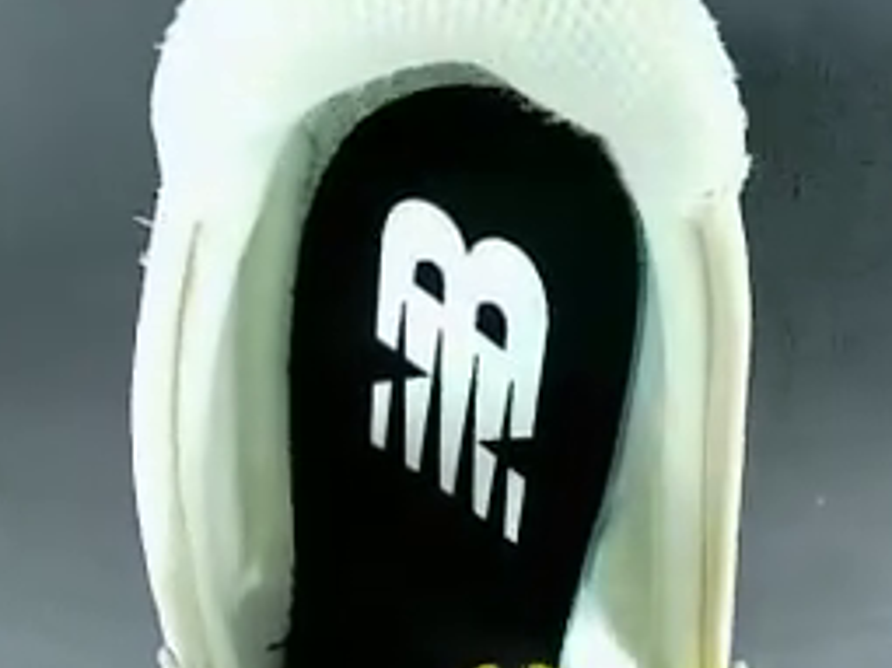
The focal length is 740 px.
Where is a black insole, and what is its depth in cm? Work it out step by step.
Location: (463, 316)
Edge pixels: (291, 418), (619, 433)
Size in the image = √((619 - 291)² + (433 - 418)²) = 328 px
Real size ≈ 5.8 cm
Depth = focal length × real size / size in the image = 740 × 5.8 / 328 = 13.1 cm
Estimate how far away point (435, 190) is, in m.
0.114
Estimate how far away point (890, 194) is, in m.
0.162
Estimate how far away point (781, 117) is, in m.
0.154
